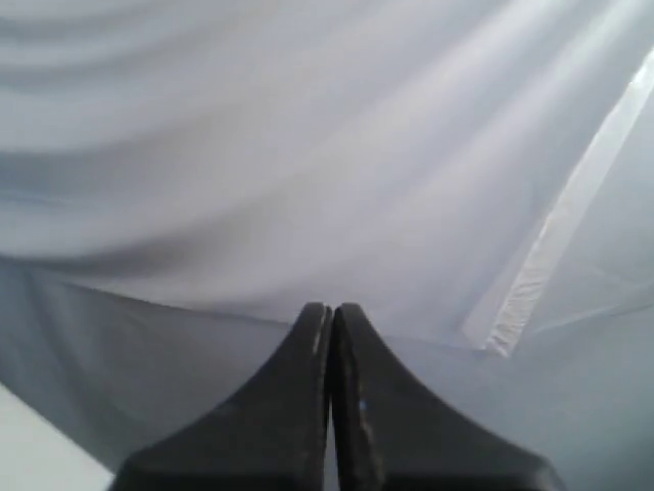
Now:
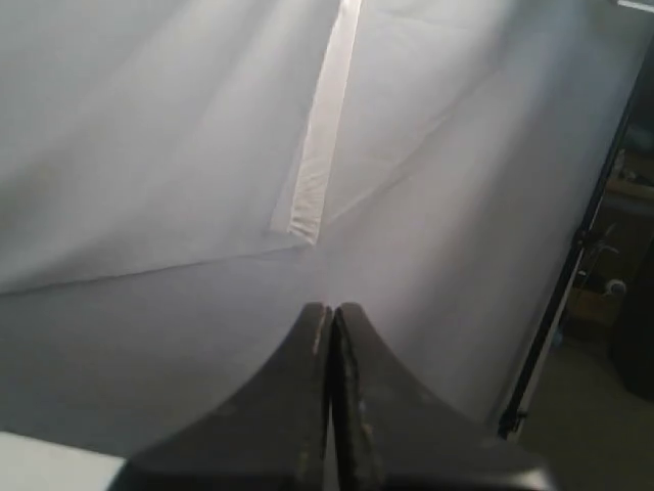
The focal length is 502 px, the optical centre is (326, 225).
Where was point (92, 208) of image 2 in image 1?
[283, 258]
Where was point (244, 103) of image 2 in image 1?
[463, 189]
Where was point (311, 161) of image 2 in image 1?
[528, 266]
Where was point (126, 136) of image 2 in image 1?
[329, 199]
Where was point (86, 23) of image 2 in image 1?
[316, 88]
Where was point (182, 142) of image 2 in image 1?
[384, 216]
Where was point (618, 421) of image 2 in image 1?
out of view
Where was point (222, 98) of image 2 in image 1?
[438, 179]
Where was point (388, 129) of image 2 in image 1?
[642, 247]
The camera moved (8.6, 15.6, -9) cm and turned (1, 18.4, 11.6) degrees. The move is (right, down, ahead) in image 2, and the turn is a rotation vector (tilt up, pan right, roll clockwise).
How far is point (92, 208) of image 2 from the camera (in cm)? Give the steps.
Match in image 1: (283, 258)
Lens distortion: small
With the camera's turn undone = (283, 258) rotated by (-1, -18.4, -11.6) degrees = (120, 296)
Shift in y = 296 - 208 = 88 px
Pixels from centre = 296 - 225 = 71 px
Depth = (focal length * move down - pixels from centre * move ahead) / shift = (502 * 15.6 - 71 * (-9)) / 88 = (7831.2 - (-639)) / 88 = 8470.2 / 88 = 96.3 cm
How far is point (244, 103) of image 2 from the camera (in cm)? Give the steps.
Match in image 1: (463, 189)
Lens distortion: small
With the camera's turn undone = (463, 189) rotated by (-1, -18.4, -11.6) degrees = (291, 189)
Shift in y = 189 - 103 = 86 px
Pixels from centre = 189 - 225 = -36 px
Depth = (focal length * move down - pixels from centre * move ahead) / shift = (502 * 15.6 - (-36) * (-9)) / 86 = (7831.2 - 324) / 86 = 7507.2 / 86 = 87.3 cm
